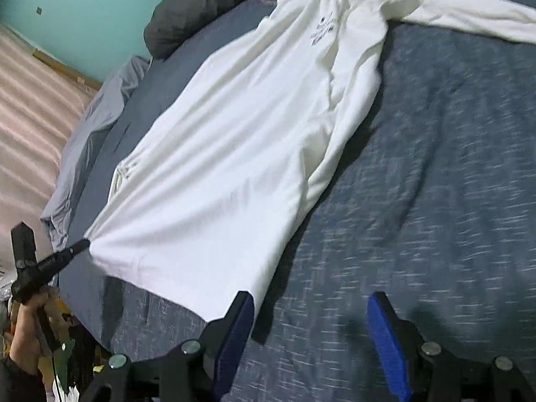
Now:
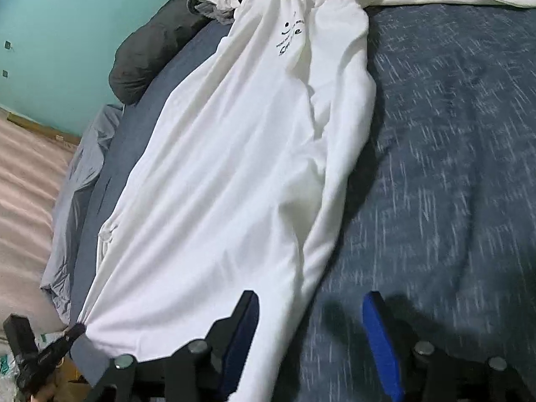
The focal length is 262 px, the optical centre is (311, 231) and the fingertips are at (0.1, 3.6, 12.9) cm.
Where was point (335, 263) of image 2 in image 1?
[326, 197]
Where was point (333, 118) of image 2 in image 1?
[345, 99]
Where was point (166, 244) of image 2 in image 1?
[186, 176]
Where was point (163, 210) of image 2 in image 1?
[185, 152]
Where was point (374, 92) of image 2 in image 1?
[377, 86]
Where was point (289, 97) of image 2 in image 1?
[314, 79]
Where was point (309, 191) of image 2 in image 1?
[317, 146]
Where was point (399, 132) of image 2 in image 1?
[388, 117]
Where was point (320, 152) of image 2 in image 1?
[330, 121]
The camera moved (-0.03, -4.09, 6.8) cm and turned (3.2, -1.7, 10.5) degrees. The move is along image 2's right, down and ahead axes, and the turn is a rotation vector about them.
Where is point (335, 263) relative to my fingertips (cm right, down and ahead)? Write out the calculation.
Match in image 1: (326, 197)
Lens distortion: small
Corrected for the turn = (326, 197) rotated by (-3.2, 1.7, -10.5) degrees = (329, 209)
Parallax in y = 209 − 263 = -54 px
Pixels from centre = 209 − 231 = -22 px
Depth = (focal length × move down − pixels from centre × move ahead) ÷ parallax = (262 × (-4.09) − (-22) × 6.8) ÷ (-54) = (-1071.58 − (-149.6)) ÷ (-54) = -921.98 ÷ (-54) = 17.1 cm
Right of the camera = (x − centre x) × depth ÷ focal length = (335 − 311) × 17.1 ÷ 262 = 1.6 cm
Down from the camera = (y − centre y) × depth ÷ focal length = (263 − 231) × 17.1 ÷ 262 = 2.1 cm
From the fingertips = (right, down, depth) − fingertips = (1.6, 2.1, 17.1) − (0.1, 3.6, 12.9) = (1.5, -1.5, 4.2) cm
Between the fingers? no
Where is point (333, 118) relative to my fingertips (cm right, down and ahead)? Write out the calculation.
Match in image 1: (345, 99)
Lens distortion: too large to triangulate
Depth ≈ 17.6 cm
Right of the camera ≈ 1.6 cm
Down from the camera ≈ -8.2 cm
From the fingertips = (right, down, depth) − fingertips = (1.6, -8.2, 17.6) − (0.1, 3.6, 12.9) = (1.5, -11.8, 4.7) cm
Between the fingers? no
